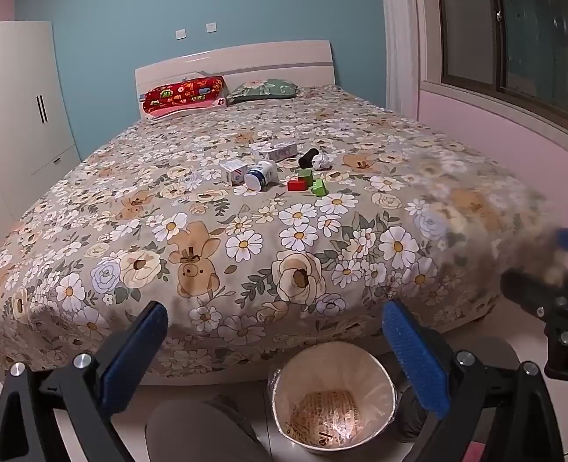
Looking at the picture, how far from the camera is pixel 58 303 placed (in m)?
0.35

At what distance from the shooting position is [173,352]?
1.414 feet

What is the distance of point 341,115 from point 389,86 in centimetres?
133.1

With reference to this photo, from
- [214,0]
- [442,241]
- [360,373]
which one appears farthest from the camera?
[214,0]

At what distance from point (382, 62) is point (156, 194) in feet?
7.95

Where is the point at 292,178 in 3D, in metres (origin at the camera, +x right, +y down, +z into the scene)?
(0.021, -0.128, 0.653)

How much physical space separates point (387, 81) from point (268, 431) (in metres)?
2.65

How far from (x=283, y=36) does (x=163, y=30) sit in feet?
3.53

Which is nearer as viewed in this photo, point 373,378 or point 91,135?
point 373,378

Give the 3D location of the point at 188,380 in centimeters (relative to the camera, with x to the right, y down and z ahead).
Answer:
(-22.5, 35.3, 53.8)

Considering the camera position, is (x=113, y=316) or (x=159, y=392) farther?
(x=159, y=392)

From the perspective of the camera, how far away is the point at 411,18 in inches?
56.73

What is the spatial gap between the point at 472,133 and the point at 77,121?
342.9cm

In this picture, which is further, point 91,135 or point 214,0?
point 91,135

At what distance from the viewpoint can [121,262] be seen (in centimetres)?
42.1

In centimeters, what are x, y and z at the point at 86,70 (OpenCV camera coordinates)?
(-188.5, -154.2, 170.1)

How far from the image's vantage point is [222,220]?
51.3 centimetres

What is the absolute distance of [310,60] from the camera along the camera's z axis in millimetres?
2024

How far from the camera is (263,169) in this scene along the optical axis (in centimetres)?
60.4

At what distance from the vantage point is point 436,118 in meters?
1.72

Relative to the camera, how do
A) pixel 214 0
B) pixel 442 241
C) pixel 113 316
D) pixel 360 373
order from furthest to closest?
pixel 214 0 → pixel 360 373 → pixel 442 241 → pixel 113 316

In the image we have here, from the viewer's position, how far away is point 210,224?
0.50 m

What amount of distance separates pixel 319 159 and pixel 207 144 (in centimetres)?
53.9
